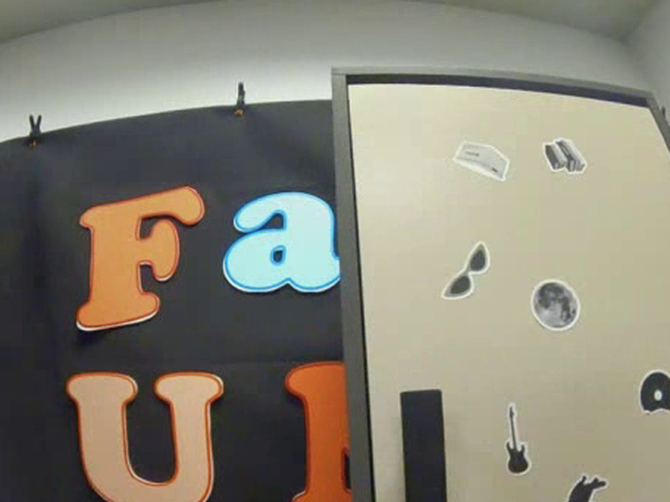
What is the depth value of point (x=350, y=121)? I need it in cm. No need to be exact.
Approx. 46 centimetres.
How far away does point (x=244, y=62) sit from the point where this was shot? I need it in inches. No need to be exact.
Approx. 67 inches.
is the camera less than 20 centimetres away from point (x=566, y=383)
No.
